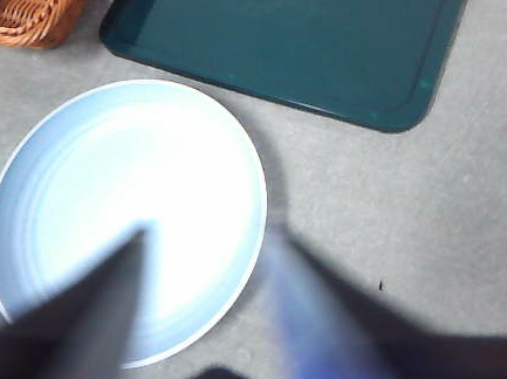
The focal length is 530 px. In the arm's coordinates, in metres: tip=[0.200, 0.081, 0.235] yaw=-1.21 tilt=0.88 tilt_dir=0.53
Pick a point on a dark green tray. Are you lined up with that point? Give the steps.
Dark green tray: at (294, 9)
Where the gripper would land, going straight down: (279, 355)
Offset right in the picture ≈ 0.026 m
Offset up in the picture ≈ 0.248 m
Picture right, in the arm's axes = (cos(yaw), sin(yaw)) = (cos(-1.21), sin(-1.21)) = (0.353, -0.936)
Picture up, in the arm's axes = (-sin(yaw), cos(yaw)) = (0.936, 0.353)
Move = offset right · picture right + offset up · picture up = 0.026 · (0.353, -0.936) + 0.248 · (0.936, 0.353) = (0.241, 0.063) m
Goal = tip + move = (0.200, 0.081) + (0.241, 0.063) = (0.441, 0.144) m
Distance to move = √(0.241² + 0.063²) = 0.249 m
Lined up (within 0.02 m)? 0.249 ≥ 0.02, so no
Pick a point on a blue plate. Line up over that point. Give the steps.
Blue plate: at (108, 169)
Where the gripper would land, going straight down: (279, 355)
Offset right in the picture ≈ -0.120 m
Offset up in the picture ≈ 0.129 m
Picture right, in the arm's axes = (cos(yaw), sin(yaw)) = (cos(-1.21), sin(-1.21)) = (0.353, -0.936)
Picture up, in the arm's axes = (-sin(yaw), cos(yaw)) = (0.936, 0.353)
Move = offset right · picture right + offset up · picture up = -0.120 · (0.353, -0.936) + 0.129 · (0.936, 0.353) = (0.078, 0.158) m
Goal = tip + move = (0.200, 0.081) + (0.078, 0.158) = (0.278, 0.239) m
Distance to move = √(0.078² + 0.158²) = 0.176 m
Lined up already (within 0.02 m)? 0.176 ≥ 0.02, so no
